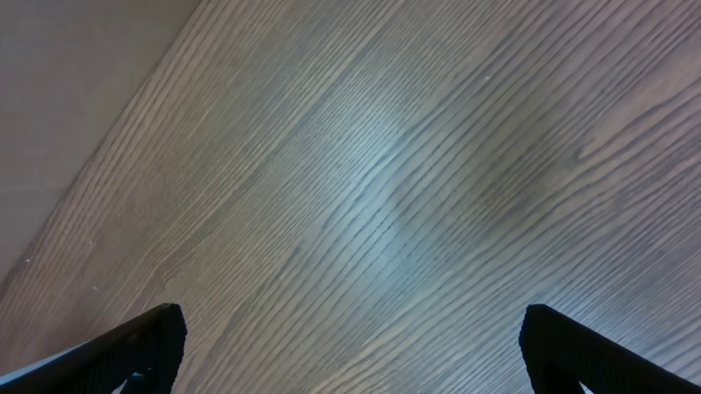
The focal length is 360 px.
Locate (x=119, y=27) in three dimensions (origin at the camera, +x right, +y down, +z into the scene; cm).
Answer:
(-21.1, -15.6, 32.7)

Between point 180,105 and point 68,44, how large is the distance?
107mm

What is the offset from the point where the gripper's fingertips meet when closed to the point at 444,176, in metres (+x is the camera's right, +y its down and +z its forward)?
(0.090, -0.052, 0.235)

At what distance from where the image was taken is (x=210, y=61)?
1.228ft

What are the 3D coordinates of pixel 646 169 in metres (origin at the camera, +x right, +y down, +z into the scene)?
(0.248, -0.022, 0.291)

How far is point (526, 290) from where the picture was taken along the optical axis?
32.2cm

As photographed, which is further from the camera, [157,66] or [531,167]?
[157,66]

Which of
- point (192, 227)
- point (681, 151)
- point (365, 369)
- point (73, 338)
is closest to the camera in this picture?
point (681, 151)

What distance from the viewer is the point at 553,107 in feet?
0.995

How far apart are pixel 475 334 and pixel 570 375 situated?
0.286 metres

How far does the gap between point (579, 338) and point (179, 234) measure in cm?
40.9

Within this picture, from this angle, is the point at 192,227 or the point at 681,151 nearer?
the point at 681,151

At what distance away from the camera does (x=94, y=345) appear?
0.224 feet

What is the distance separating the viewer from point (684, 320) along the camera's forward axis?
295mm

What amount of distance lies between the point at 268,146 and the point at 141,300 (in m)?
0.250

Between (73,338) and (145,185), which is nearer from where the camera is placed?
(145,185)

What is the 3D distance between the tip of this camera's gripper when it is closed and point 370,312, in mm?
277

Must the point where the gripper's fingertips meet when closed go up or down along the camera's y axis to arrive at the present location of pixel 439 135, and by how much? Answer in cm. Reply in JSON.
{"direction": "up", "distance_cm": 9.1}

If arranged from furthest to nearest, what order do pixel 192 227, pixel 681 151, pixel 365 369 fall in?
pixel 192 227 > pixel 365 369 > pixel 681 151

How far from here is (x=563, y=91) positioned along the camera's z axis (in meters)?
0.300

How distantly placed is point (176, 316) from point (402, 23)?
0.315 metres

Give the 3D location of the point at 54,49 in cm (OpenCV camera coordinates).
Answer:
(-24.7, -12.3, 29.7)

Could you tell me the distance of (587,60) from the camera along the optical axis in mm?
294

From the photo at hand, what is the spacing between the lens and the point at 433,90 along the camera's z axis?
1.066ft

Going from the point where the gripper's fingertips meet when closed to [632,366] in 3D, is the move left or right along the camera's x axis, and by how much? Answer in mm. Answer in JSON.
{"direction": "right", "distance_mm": 50}

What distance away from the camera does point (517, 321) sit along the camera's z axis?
32.6cm

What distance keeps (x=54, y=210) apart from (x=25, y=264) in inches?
3.62
